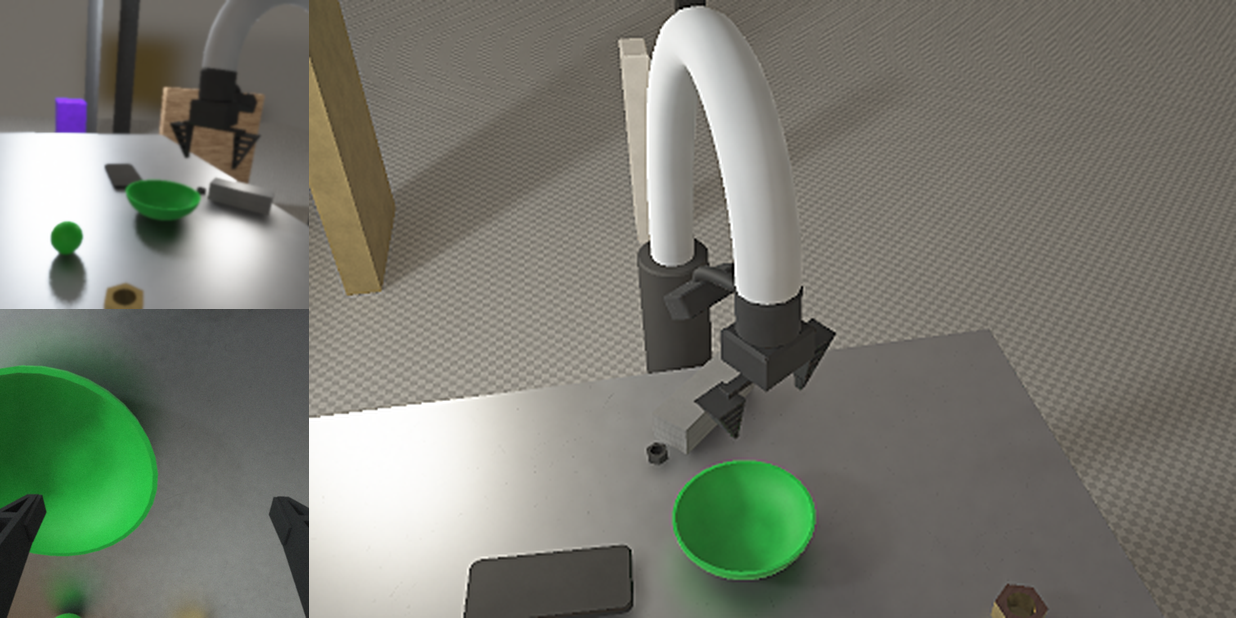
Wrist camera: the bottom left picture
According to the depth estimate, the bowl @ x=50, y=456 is 20.6 cm from the camera.
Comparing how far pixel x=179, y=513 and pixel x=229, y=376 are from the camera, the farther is pixel x=179, y=513.
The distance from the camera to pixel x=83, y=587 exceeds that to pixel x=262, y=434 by 8.0 cm.
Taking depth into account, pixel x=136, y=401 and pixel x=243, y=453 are 8.2 cm apart.
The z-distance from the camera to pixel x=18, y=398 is 18.0 cm.
